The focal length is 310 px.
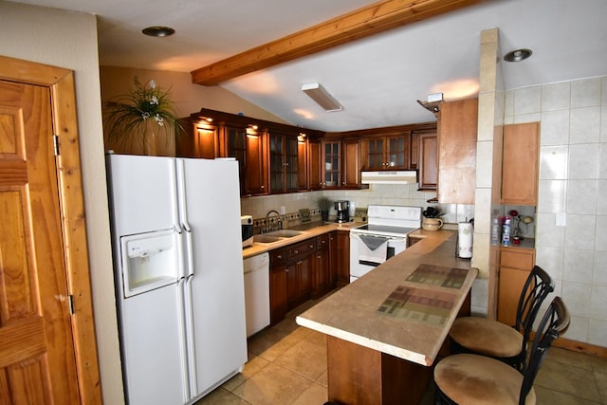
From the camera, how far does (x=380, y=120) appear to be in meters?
4.05

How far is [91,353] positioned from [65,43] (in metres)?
1.63

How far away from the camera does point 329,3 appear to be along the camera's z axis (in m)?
1.85

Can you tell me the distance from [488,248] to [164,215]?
219cm

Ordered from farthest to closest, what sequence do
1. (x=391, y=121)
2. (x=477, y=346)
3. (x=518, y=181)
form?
(x=391, y=121), (x=518, y=181), (x=477, y=346)

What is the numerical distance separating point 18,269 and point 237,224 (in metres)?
1.31

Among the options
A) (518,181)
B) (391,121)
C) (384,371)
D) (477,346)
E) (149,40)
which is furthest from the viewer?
(391,121)

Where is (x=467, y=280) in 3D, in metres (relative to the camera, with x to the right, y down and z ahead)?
(1.05, 0.50, 2.00)

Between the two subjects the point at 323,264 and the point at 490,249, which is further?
the point at 323,264

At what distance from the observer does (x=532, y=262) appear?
9.64 feet

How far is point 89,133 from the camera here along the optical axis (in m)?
1.66

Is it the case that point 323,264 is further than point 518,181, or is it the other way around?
point 323,264

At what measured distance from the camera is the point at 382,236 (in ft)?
12.9

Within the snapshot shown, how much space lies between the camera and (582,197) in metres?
2.71

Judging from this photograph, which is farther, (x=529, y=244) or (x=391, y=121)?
(x=391, y=121)

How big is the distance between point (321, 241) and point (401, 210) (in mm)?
1217

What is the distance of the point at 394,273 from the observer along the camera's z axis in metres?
2.20

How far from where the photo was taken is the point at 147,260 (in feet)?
6.59

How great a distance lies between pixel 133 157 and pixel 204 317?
47.2 inches

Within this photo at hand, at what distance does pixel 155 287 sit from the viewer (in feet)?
6.41

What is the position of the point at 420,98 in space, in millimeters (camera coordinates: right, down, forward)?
(1248, -1111, 3320)

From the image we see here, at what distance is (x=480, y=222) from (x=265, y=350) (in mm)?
2170

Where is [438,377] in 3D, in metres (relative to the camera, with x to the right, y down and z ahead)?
(0.65, 0.85, 1.50)
